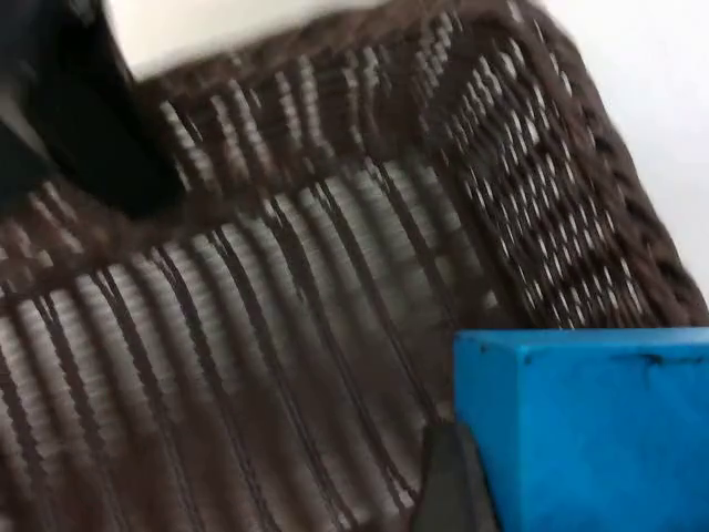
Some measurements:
- Which is at a greater distance from the camera, the spot at pixel (470, 382) or the spot at pixel (243, 221)?
- The spot at pixel (243, 221) sits farther back.
- Which is at a greater distance from the camera, the spot at pixel (568, 494) or the spot at pixel (122, 94)?
- The spot at pixel (122, 94) sits farther back.
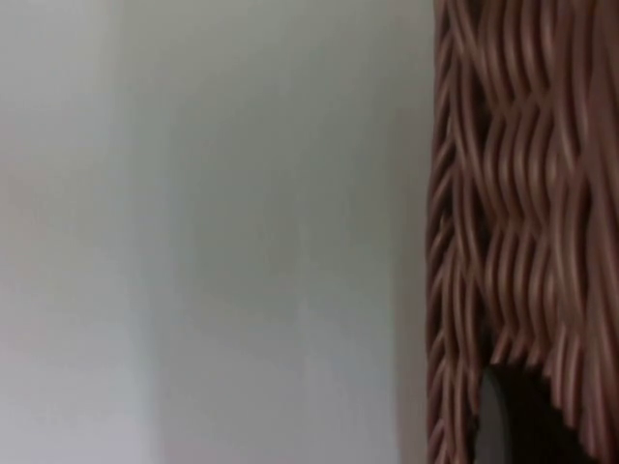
- Which is at a greater distance from the camera, the spot at pixel (393, 159) or the spot at pixel (548, 433)?
- The spot at pixel (393, 159) sits farther back.
